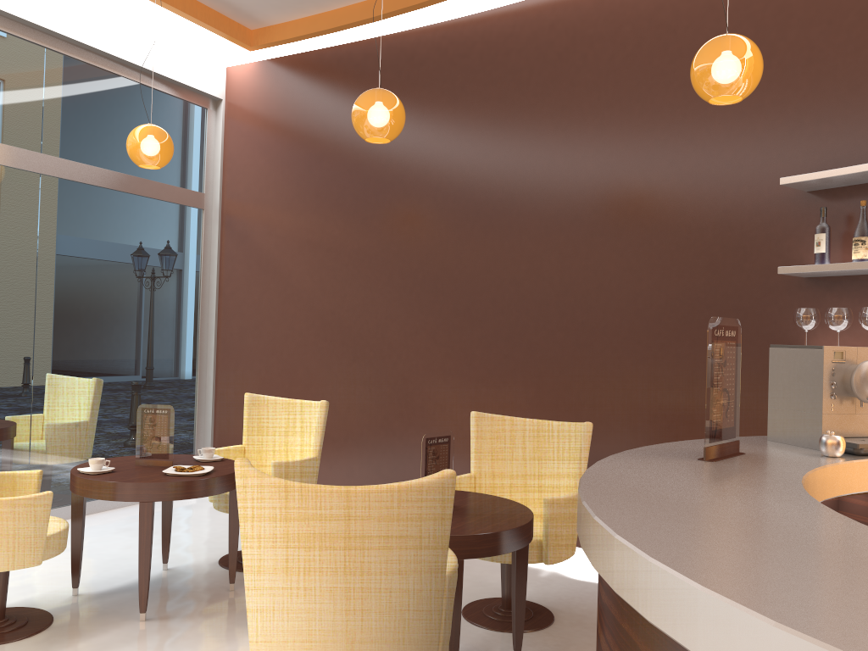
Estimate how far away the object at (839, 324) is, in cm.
362.4
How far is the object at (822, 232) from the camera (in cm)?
369.3
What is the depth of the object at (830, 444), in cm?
230.9
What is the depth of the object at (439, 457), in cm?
328.5
